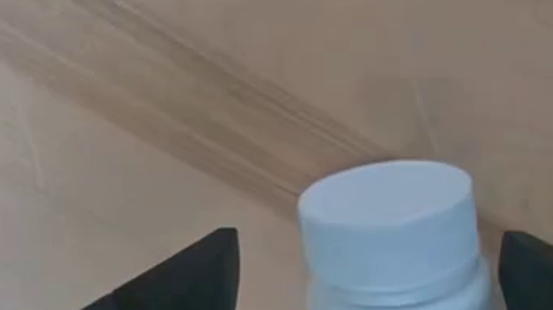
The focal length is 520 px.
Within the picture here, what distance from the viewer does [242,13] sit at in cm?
11.1

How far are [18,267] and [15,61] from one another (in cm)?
4.6

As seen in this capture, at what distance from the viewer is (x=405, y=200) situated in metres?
0.10

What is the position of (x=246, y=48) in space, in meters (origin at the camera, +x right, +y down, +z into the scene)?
(-0.006, -0.023, 0.113)

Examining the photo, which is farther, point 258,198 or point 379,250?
point 258,198

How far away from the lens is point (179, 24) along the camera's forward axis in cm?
11.1

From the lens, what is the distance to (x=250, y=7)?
0.11m

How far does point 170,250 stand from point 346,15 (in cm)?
6.6

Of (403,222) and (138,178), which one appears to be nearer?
(403,222)

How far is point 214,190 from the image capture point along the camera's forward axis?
12.0 cm

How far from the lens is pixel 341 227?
9.9cm

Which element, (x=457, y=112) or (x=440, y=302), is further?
(x=457, y=112)

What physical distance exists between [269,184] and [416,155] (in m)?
0.04

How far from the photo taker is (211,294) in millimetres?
85

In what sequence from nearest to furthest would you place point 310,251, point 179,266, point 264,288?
point 179,266, point 310,251, point 264,288

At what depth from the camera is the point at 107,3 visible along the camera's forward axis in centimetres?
10.8

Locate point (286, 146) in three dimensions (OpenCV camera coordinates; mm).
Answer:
(3, -2, 119)

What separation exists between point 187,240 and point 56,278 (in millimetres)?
30

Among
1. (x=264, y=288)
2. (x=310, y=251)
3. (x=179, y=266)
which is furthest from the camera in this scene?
(x=264, y=288)

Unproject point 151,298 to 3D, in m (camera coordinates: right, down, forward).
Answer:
(-0.017, 0.019, 0.071)

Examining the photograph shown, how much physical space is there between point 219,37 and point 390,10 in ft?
0.12

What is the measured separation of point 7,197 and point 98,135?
0.02 meters

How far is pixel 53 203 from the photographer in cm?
11.8
